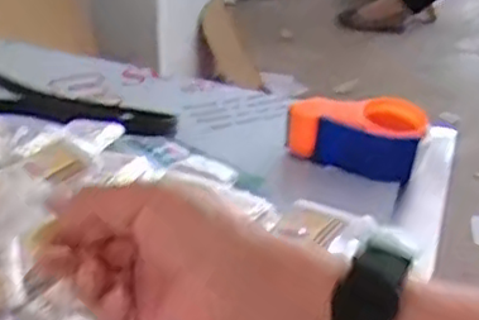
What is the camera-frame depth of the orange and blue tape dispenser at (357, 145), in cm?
89.3
